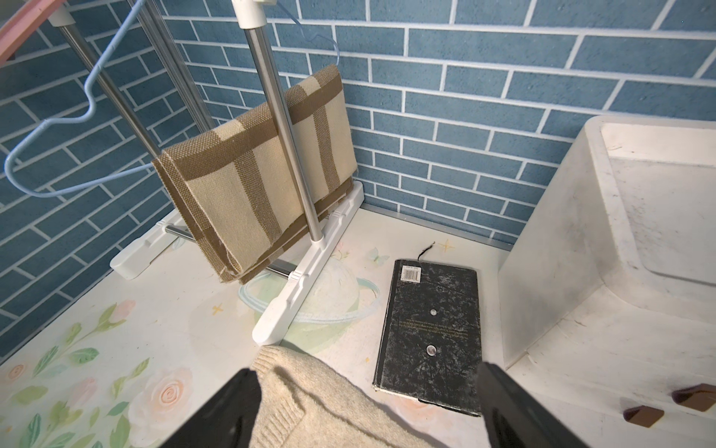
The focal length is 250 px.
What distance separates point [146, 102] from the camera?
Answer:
579 mm
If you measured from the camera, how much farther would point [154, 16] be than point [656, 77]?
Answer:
237 mm
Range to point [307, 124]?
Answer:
372 mm
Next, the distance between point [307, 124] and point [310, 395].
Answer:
377 mm
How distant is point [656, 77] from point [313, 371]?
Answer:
569 mm
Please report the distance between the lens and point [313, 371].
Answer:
394 mm
